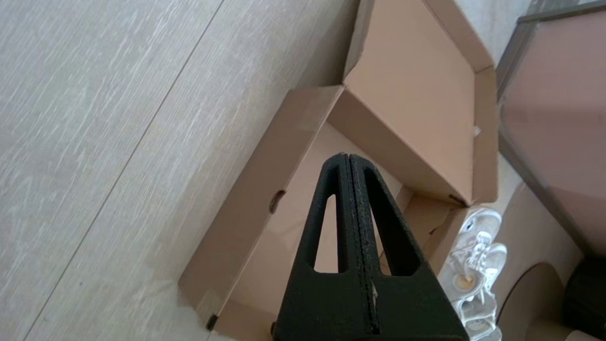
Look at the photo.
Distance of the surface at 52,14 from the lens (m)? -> It's roughly 0.341 m from the lens.
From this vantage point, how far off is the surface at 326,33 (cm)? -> It's roughly 49.5 cm from the lens.
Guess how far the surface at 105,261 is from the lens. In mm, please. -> 403 mm or so.
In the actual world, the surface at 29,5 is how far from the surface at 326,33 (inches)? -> About 12.7 in, straight-line.
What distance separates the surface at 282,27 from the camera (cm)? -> Roughly 46.1 cm.
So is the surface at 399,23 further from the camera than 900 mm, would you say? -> No.
